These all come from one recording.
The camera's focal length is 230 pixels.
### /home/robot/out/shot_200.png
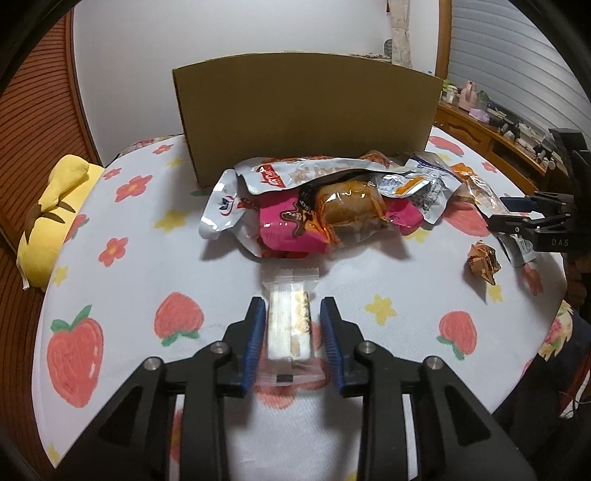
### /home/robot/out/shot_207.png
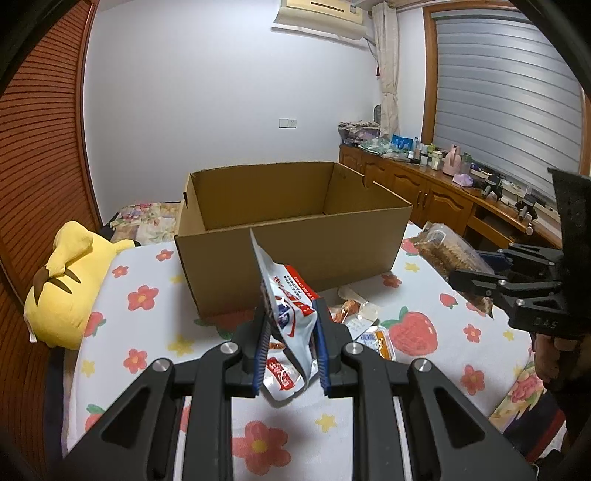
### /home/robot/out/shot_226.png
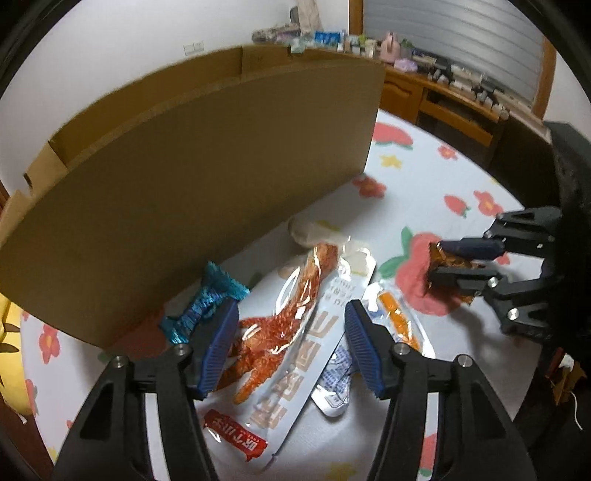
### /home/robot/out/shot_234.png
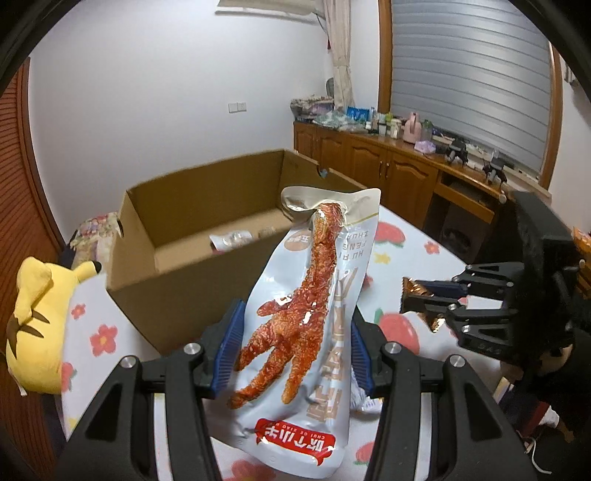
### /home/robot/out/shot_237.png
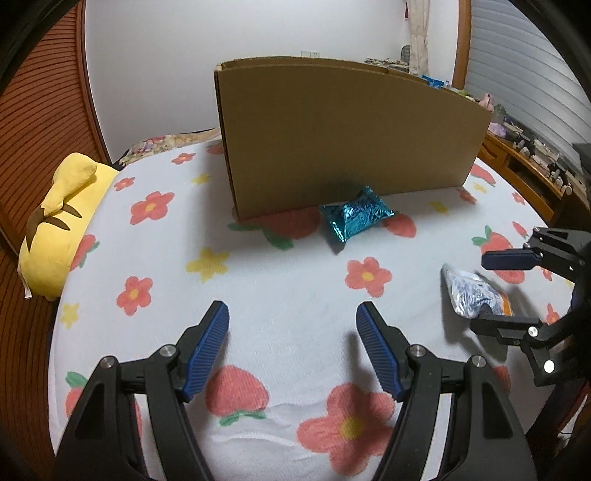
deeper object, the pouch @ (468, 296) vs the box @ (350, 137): box
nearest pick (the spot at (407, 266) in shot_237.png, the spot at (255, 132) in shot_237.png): spot at (255, 132) in shot_237.png
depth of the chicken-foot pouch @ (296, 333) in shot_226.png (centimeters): 12.2
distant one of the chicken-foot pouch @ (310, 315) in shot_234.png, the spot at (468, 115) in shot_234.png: spot at (468, 115) in shot_234.png
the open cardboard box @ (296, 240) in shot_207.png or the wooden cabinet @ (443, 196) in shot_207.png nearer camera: open cardboard box
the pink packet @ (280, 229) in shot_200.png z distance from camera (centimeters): 12.7
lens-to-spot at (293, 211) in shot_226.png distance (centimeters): 19.0
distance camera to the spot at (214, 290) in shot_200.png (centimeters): 13.6
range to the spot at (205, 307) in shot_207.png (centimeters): 25.5
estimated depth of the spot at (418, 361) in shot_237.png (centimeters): 6.6
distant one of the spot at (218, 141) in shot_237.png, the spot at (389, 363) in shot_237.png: spot at (218, 141) in shot_237.png
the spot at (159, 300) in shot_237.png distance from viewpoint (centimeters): 13.6
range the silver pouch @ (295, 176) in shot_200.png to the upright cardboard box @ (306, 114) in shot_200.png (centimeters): 7.9
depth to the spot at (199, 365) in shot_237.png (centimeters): 7.4
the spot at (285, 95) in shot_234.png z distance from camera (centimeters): 187.4
